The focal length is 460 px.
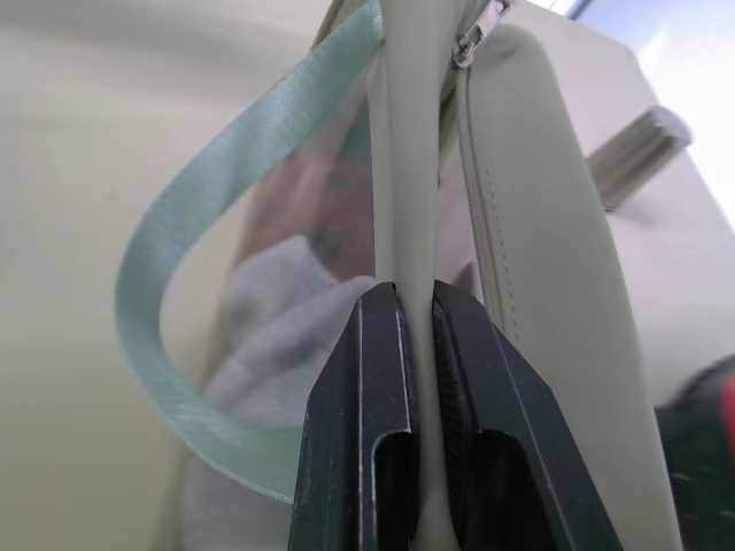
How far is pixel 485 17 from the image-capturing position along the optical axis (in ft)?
0.401

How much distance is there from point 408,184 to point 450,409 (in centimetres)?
4.5

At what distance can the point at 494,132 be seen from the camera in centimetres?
12.0

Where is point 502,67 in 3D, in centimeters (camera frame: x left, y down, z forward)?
(-4.0, -5.9, 12.7)

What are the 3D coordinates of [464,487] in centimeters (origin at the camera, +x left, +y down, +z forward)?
(-1.4, 2.9, 6.2)

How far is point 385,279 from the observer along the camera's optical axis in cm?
9.1

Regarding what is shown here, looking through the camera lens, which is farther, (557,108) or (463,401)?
(557,108)

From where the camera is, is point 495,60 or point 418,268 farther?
point 495,60

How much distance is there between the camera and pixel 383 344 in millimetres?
69

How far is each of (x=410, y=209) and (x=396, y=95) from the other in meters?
0.026

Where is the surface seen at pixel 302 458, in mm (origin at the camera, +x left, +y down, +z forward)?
(7, 23, 57)

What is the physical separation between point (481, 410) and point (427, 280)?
0.030 metres

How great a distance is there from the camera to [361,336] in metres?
0.071

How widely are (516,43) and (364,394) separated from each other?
11.4cm

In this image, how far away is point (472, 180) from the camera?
0.115m

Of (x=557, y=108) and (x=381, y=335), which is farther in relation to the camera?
(x=557, y=108)

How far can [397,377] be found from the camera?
0.207 ft

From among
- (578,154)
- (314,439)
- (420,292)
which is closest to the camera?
(314,439)

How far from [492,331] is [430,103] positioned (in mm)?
52

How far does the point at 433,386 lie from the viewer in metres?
0.072

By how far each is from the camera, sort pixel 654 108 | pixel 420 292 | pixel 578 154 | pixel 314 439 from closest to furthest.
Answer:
pixel 314 439 < pixel 420 292 < pixel 578 154 < pixel 654 108

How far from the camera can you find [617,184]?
0.423 meters
